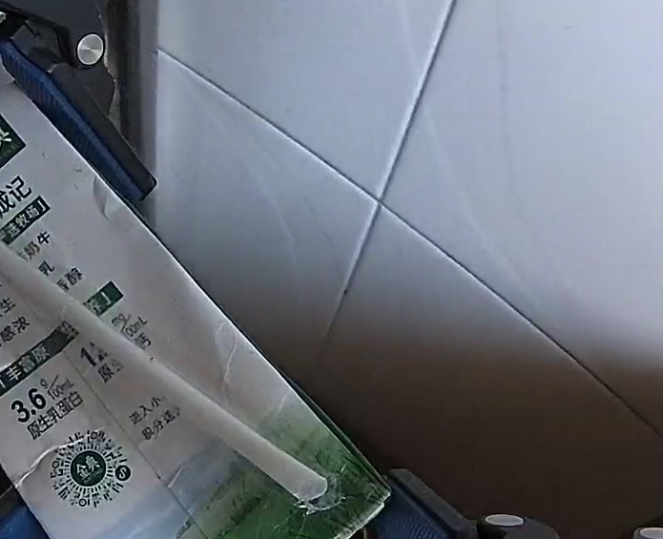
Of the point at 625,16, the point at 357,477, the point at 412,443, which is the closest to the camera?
the point at 357,477

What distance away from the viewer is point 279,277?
526 millimetres

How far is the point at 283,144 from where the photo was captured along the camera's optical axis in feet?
1.396

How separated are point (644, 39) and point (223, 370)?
0.217 m

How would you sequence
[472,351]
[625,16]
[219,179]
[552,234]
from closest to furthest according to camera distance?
[625,16], [552,234], [472,351], [219,179]

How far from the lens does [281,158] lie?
434mm

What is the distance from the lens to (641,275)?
311 mm

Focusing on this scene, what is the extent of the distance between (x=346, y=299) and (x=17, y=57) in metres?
0.375

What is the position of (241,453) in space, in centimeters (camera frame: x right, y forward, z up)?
(-1.2, 9.8, -2.6)

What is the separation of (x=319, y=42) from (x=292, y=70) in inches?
1.18

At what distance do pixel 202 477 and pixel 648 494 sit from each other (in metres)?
0.380

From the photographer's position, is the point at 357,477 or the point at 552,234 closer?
the point at 357,477

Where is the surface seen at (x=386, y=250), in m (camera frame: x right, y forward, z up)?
(0.033, 0.427, 0.012)

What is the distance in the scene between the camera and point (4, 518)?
0.093 metres

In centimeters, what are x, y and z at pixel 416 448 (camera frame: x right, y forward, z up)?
(7.0, 56.0, -14.3)

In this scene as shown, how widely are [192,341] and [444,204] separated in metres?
0.279

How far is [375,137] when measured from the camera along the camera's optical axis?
0.373 m

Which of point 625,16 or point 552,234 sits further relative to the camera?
point 552,234

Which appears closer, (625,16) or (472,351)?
(625,16)

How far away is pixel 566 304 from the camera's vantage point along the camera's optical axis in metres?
0.356

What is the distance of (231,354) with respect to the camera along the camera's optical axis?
10.5 centimetres

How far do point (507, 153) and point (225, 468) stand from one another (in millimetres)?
257

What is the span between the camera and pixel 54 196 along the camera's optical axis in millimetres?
119
